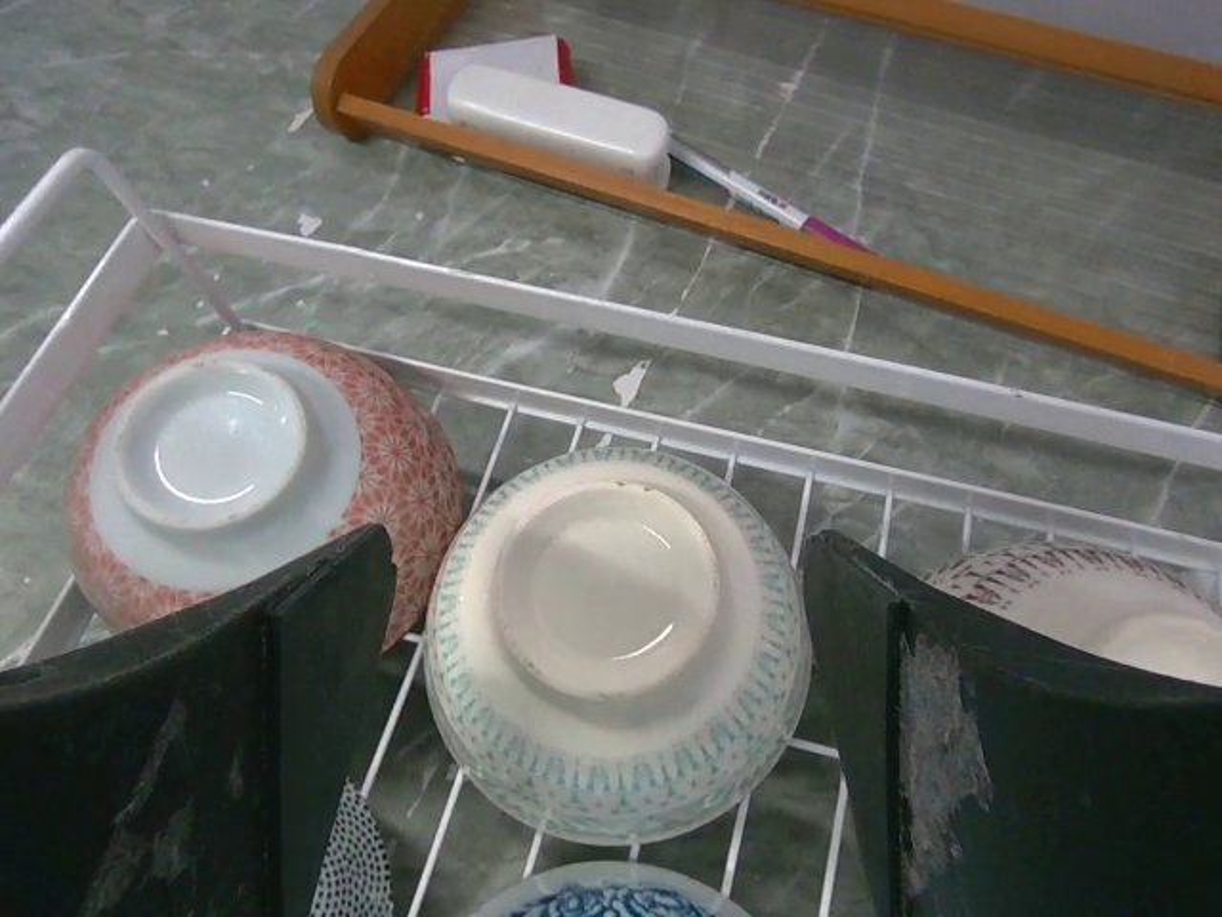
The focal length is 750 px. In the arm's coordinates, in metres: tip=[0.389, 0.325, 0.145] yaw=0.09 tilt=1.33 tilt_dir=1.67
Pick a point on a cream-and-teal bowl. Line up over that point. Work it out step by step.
Cream-and-teal bowl: at (613, 640)
Spot straight below the gripper: (617, 581)
Gap right in the image ≈ 0.000 m
Gap up in the image ≈ -0.014 m
Image right, in the arm's axes = (cos(yaw), sin(yaw)) = (cos(0.09), sin(0.09)) = (0.996, 0.090)
Image up, in the arm's axes = (-sin(yaw), cos(yaw)) = (-0.090, 0.996)
Move = gap right × image right + gap up × image up = 0.000 × (0.996, 0.090) + (-0.014) × (-0.090, 0.996) = (0.001, -0.014) m
Goal = tip + move = (0.389, 0.325) + (0.001, -0.014) = (0.390, 0.311) m
Distance to move = √(0.001² + (-0.014)²) = 0.014 m
Lined up before moving (within 0.02 m)? 0.014 < 0.02, so yes
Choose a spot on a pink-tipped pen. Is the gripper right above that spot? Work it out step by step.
Pink-tipped pen: at (764, 193)
Spot straight below the gripper: (617, 581)
Gap right in the image ≈ 0.061 m
Gap up in the image ≈ 0.205 m
Image right, in the arm's axes = (cos(yaw), sin(yaw)) = (cos(0.09), sin(0.09)) = (0.996, 0.090)
Image up, in the arm's axes = (-sin(yaw), cos(yaw)) = (-0.090, 0.996)
Move = gap right × image right + gap up × image up = 0.061 × (0.996, 0.090) + 0.205 × (-0.090, 0.996) = (0.042, 0.210) m
Goal = tip + move = (0.389, 0.325) + (0.042, 0.210) = (0.431, 0.535) m
Distance to move = √(0.042² + 0.210²) = 0.214 m
Lined up (within 0.02 m)? 0.214 ≥ 0.02, so no
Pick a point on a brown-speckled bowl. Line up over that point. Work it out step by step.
Brown-speckled bowl: at (1089, 614)
Spot straight below the gripper: (617, 581)
Gap right in the image ≈ 0.117 m
Gap up in the image ≈ -0.005 m
Image right, in the arm's axes = (cos(yaw), sin(yaw)) = (cos(0.09), sin(0.09)) = (0.996, 0.090)
Image up, in the arm's axes = (-sin(yaw), cos(yaw)) = (-0.090, 0.996)
Move = gap right × image right + gap up × image up = 0.117 × (0.996, 0.090) + (-0.005) × (-0.090, 0.996) = (0.117, 0.006) m
Goal = tip + move = (0.389, 0.325) + (0.117, 0.006) = (0.506, 0.331) m
Distance to move = √(0.117² + 0.006²) = 0.117 m
Lined up before moving (within 0.02 m)? 0.117 ≥ 0.02, so no
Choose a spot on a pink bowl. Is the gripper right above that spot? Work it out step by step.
Pink bowl: at (258, 478)
Spot straight below the gripper: (617, 581)
Gap right in the image ≈ -0.091 m
Gap up in the image ≈ 0.026 m
Image right, in the arm's axes = (cos(yaw), sin(yaw)) = (cos(0.09), sin(0.09)) = (0.996, 0.090)
Image up, in the arm's axes = (-sin(yaw), cos(yaw)) = (-0.090, 0.996)
Move = gap right × image right + gap up × image up = -0.091 × (0.996, 0.090) + 0.026 × (-0.090, 0.996) = (-0.093, 0.018) m
Goal = tip + move = (0.389, 0.325) + (-0.093, 0.018) = (0.296, 0.343) m
Distance to move = √((-0.093)² + 0.018²) = 0.095 m
Lined up (within 0.02 m)? 0.095 ≥ 0.02, so no
